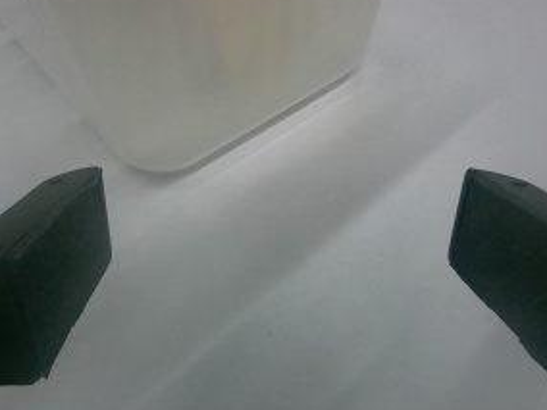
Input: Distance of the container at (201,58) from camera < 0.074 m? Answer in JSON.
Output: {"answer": false}
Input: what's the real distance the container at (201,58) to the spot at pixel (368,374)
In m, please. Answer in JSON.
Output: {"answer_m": 0.108}
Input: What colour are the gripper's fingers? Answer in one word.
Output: Black
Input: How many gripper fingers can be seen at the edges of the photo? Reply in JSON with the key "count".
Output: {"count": 2}
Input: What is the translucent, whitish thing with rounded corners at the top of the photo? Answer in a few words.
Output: A translucent plastic container
